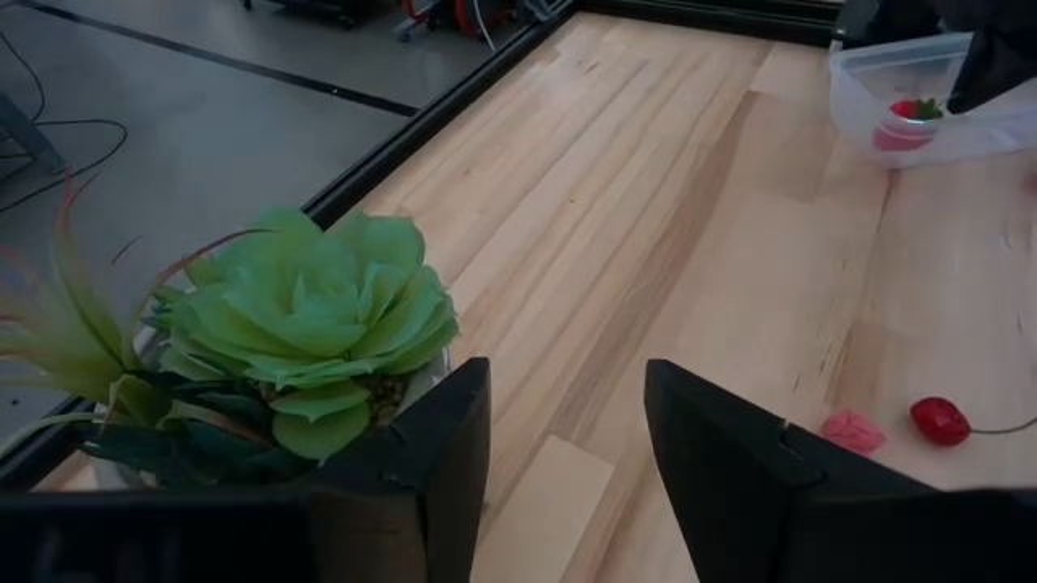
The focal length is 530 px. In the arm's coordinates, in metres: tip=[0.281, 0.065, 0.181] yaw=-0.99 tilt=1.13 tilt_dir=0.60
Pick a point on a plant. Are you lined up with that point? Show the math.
Plant: pixel (315, 316)
Going straight down, the gripper lands: below the picture
Gap right in the picture: about -0.079 m
Gap up in the picture: about 0.053 m
Picture right, in the arm's axes = (cos(yaw), sin(yaw)) = (cos(-0.99), sin(-0.99)) = (0.549, -0.836)
Picture up, in the arm's axes = (-sin(yaw), cos(yaw)) = (0.836, 0.549)
Move = gap right * picture right + gap up * picture up = -0.079 * (0.549, -0.836) + 0.053 * (0.836, 0.549) = (0.001, 0.095) m
Goal = tip + move = (0.281, 0.065) + (0.001, 0.095) = (0.282, 0.160) m
Distance to move = sqrt(0.001^2 + 0.095^2) = 0.095 m
Lined up (within 0.02 m)? 0.095 >= 0.02, so no
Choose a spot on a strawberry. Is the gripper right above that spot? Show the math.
Strawberry: pixel (942, 421)
Going straight down, the gripper lands: below the picture
Gap right in the picture: about 0.204 m
Gap up in the picture: about 0.081 m
Picture right, in the arm's axes = (cos(yaw), sin(yaw)) = (cos(-0.99), sin(-0.99)) = (0.549, -0.836)
Picture up, in the arm's axes = (-sin(yaw), cos(yaw)) = (0.836, 0.549)
Move = gap right * picture right + gap up * picture up = 0.204 * (0.549, -0.836) + 0.081 * (0.836, 0.549) = (0.180, -0.126) m
Goal = tip + move = (0.281, 0.065) + (0.180, -0.126) = (0.461, -0.061) m
Distance to move = sqrt(0.180^2 + (-0.126)^2) = 0.220 m
Lined up (within 0.02 m)? 0.220 >= 0.02, so no
